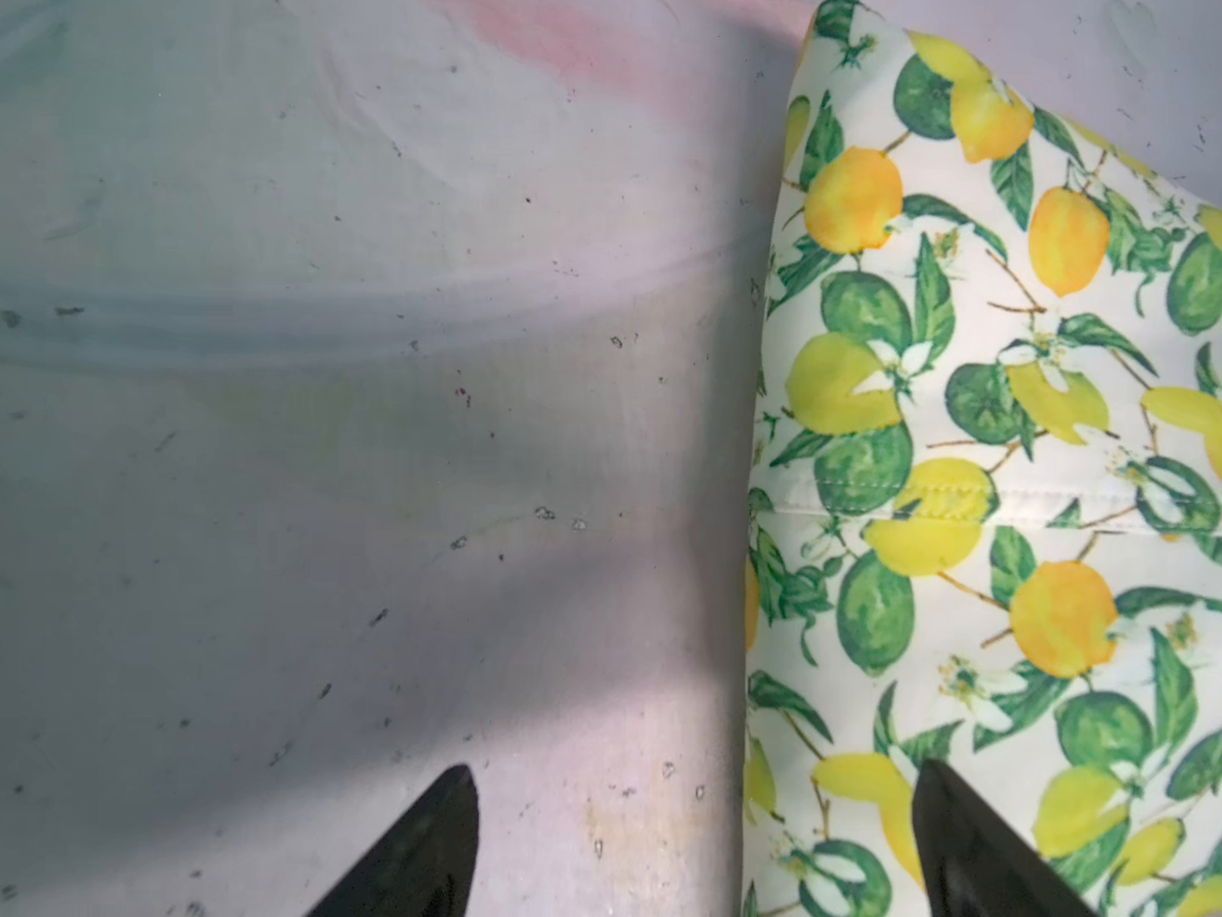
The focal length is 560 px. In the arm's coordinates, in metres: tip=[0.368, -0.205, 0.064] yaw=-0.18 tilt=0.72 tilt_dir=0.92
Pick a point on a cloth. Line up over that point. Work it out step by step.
Cloth: pixel (1115, 571)
Where the gripper would land: (609, 710)
Gap right in the image ≈ 0.108 m
Gap up in the image ≈ 0.032 m
Image right, in the arm's axes = (cos(yaw), sin(yaw)) = (cos(-0.18), sin(-0.18)) = (0.984, -0.179)
Image up, in the arm's axes = (-sin(yaw), cos(yaw)) = (0.179, 0.984)
Move = gap right · image right + gap up · image up = 0.108 · (0.984, -0.179) + 0.032 · (0.179, 0.984) = (0.112, 0.012) m
New position = tip + move = (0.368, -0.205) + (0.112, 0.012) = (0.480, -0.193) m
Length of the move = √(0.112² + 0.012²) = 0.113 m
Already lined up (within 0.02 m)? 0.113 ≥ 0.02, so no
